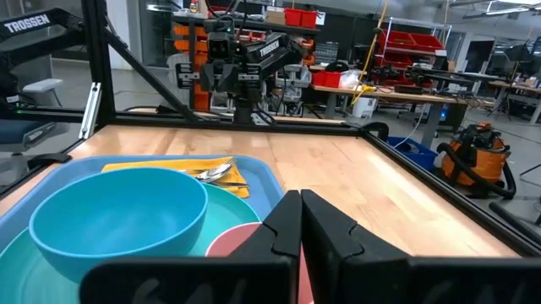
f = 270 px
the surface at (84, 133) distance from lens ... 592 millimeters
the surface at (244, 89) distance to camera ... 610 millimeters
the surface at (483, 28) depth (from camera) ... 4306 millimeters
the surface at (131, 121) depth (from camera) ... 706 millimeters
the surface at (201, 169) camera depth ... 486 millimeters
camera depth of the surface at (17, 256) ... 256 millimeters
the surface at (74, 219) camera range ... 277 millimeters
